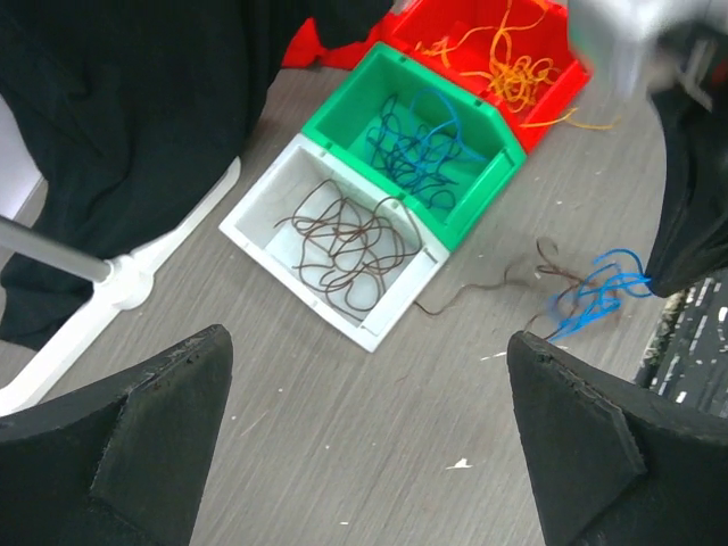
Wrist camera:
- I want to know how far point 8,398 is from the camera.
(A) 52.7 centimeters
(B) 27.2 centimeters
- A
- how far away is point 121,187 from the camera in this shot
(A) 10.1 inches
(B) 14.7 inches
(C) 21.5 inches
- C
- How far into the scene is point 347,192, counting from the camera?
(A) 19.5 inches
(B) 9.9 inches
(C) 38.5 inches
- A
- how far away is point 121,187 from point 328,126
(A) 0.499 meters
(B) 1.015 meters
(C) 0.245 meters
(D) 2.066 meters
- C
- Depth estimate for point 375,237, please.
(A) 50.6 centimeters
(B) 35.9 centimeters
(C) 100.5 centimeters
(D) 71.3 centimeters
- A
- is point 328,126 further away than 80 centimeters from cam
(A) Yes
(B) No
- B
